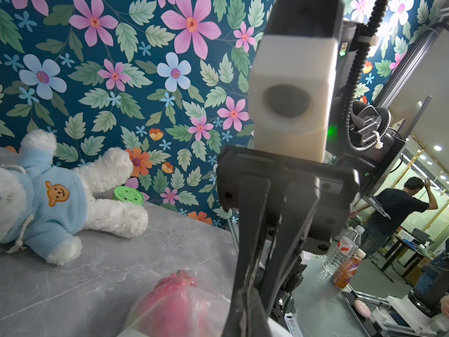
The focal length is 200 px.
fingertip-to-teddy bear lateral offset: Left: 32.8 cm.
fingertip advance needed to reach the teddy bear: 20.1 cm.
